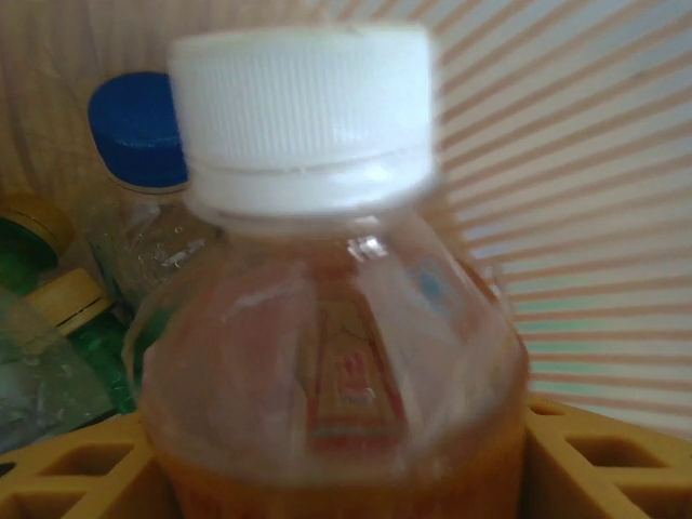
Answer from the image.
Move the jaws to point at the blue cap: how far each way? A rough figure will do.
It needs 57 mm left and 55 mm up.
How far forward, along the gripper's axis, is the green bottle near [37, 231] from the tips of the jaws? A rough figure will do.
Looks like 75 mm.
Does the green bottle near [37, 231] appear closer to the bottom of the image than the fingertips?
No.
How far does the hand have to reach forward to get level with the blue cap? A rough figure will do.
Still 48 mm.
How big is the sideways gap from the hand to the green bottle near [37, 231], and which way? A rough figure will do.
From here, 116 mm left.
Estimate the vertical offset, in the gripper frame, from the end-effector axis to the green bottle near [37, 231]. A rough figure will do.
That's 11 mm up, gripper frame.
